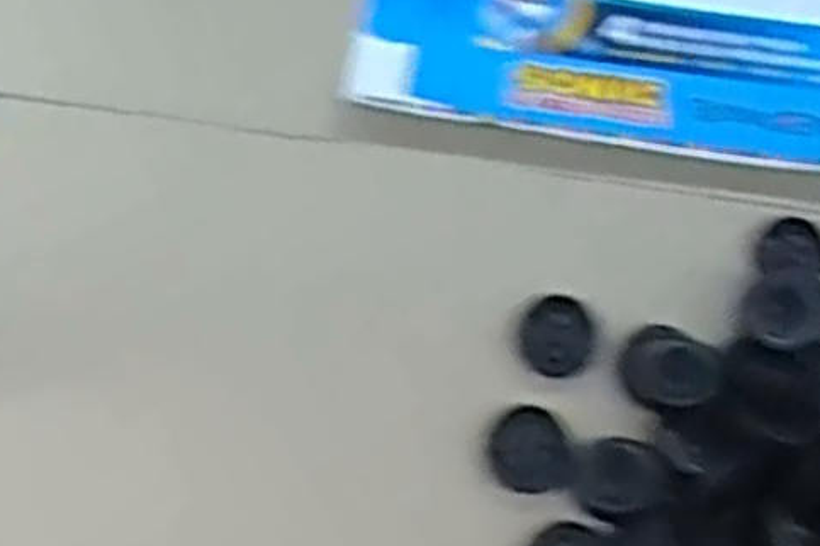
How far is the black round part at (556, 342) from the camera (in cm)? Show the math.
Opposite edges: (556, 294), (556, 379)
True span ~ 4.4 cm
Apparent span = 379 - 294 = 85 px
Focal length ~ 1290 px
Distance = focal length * true span / apparent span = 1290 * 4.4 / 85 = 66.8 cm
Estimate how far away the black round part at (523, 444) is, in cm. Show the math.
Opposite edges: (483, 449), (574, 450)
True span ~ 4.5 cm
Apparent span = sqrt((574 - 483)**2 + (450 - 449)**2) = 91 px
Distance = focal length * true span / apparent span = 1290 * 4.5 / 91 = 63.8 cm
